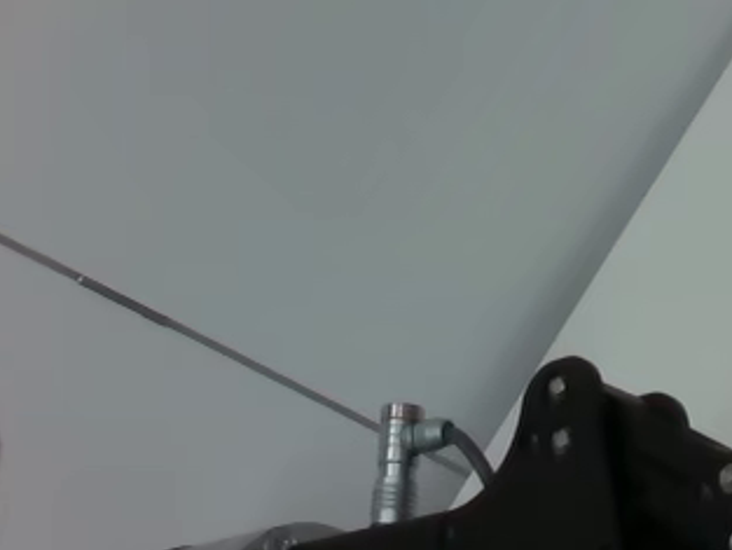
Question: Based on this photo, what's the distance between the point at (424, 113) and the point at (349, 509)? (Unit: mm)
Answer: Roughly 196mm in a straight line.

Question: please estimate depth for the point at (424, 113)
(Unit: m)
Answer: I'd say 0.652m.

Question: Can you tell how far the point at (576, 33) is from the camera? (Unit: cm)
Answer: Estimated at 66.3cm.

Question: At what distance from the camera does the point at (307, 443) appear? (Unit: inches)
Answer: Roughly 26.8in.

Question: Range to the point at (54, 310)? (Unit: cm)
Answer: The depth is 62.7cm.

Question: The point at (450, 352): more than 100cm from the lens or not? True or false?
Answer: False.

